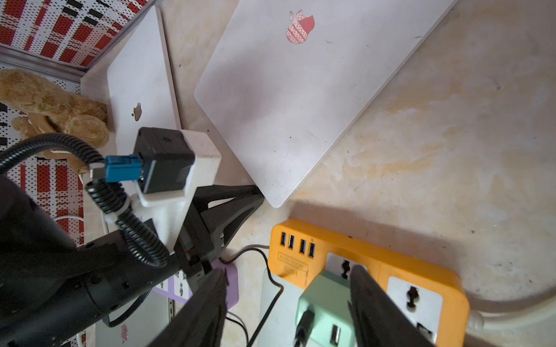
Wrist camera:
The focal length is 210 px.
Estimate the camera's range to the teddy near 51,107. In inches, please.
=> 15.8 inches.
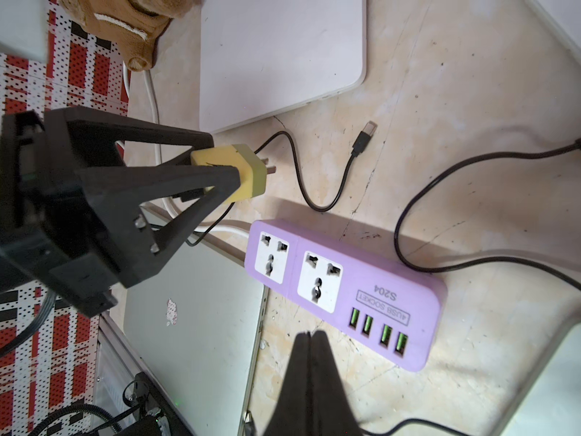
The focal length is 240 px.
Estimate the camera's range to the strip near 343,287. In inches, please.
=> 6.6 inches.
